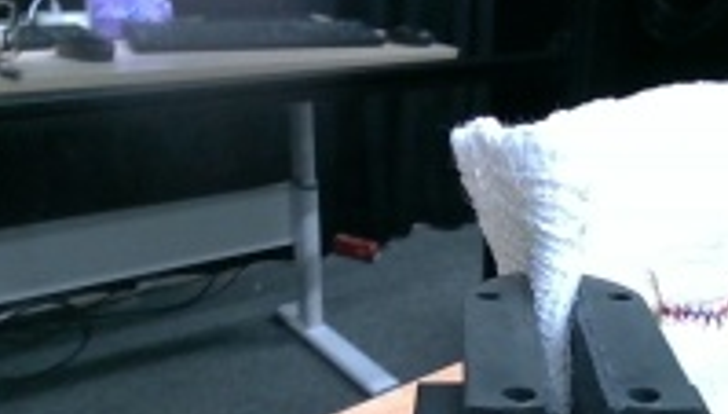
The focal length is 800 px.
<question>From the camera's point of view, is the spot at pixel (x=5, y=390) or the spot at pixel (x=272, y=148) farther away?</question>
<answer>It's the spot at pixel (x=272, y=148).</answer>
<question>From the camera's point of view, is the spot at pixel (x=71, y=327) or the spot at pixel (x=385, y=236) farther away?</question>
<answer>It's the spot at pixel (x=385, y=236).</answer>
<question>Looking at this photo, what's the depth of the spot at pixel (x=228, y=166) (m)?</question>
<answer>Depth: 2.16 m.</answer>
<question>Depth to the spot at pixel (x=188, y=192), please. Report lengths in m.</question>
<answer>The spot at pixel (x=188, y=192) sits about 2.13 m away.</answer>
<question>Can you tell how far the spot at pixel (x=364, y=9) is from the camera (m)?</question>
<answer>Approximately 2.30 m.</answer>
